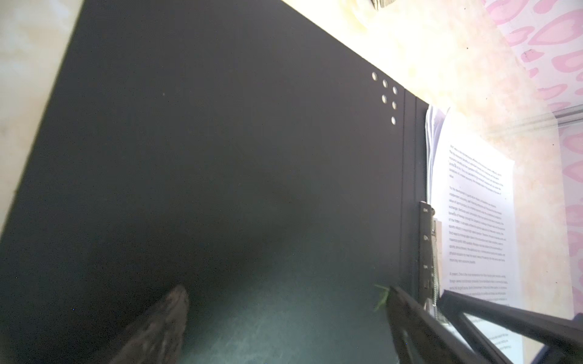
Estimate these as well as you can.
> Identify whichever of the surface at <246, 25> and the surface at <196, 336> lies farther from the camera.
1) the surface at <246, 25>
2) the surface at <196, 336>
1
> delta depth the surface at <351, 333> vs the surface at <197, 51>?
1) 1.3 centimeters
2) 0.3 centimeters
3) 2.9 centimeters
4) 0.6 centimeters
3
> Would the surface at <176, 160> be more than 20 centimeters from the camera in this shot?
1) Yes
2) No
2
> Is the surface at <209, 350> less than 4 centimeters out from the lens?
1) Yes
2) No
2
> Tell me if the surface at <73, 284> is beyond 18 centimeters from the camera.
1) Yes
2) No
2
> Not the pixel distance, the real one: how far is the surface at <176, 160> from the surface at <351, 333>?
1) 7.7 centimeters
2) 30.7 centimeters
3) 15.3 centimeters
3
